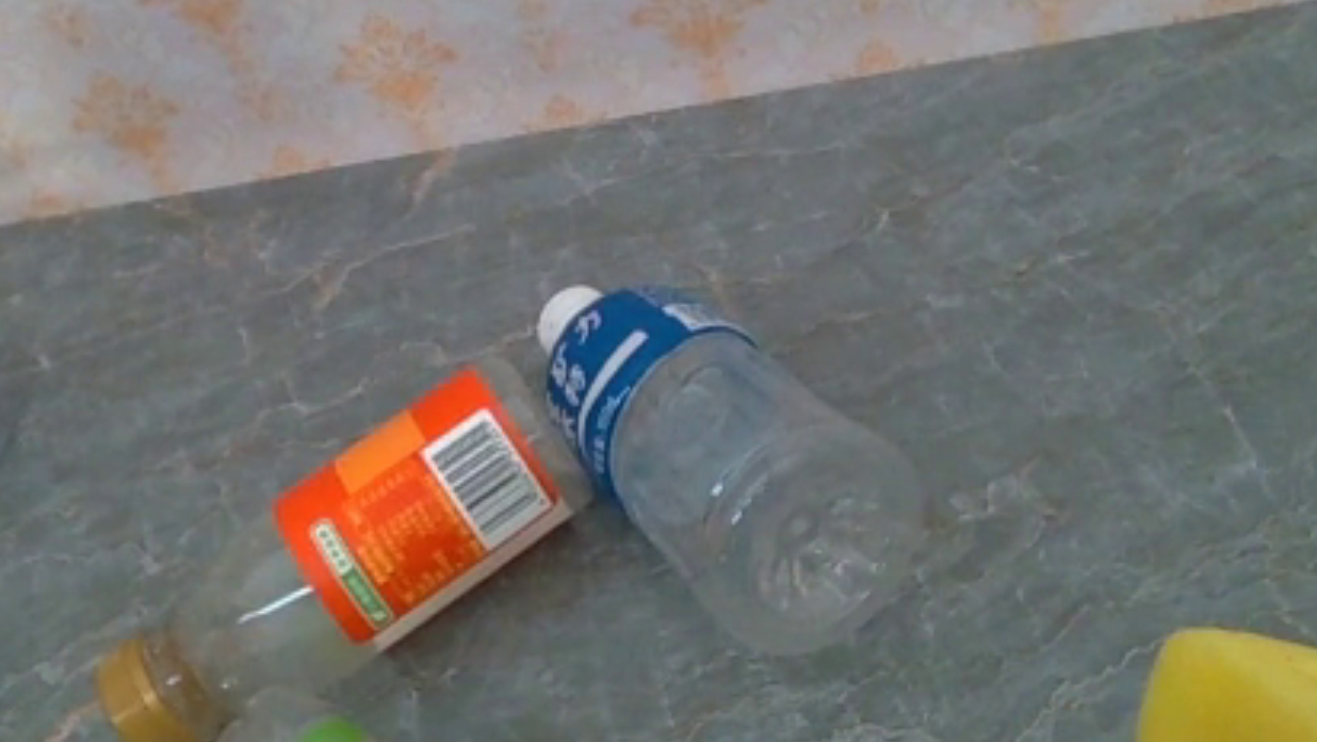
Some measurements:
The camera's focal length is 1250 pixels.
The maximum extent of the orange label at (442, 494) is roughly 0.074 metres.
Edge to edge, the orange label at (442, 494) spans 0.053 metres.
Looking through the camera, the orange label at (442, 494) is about 0.368 metres away.
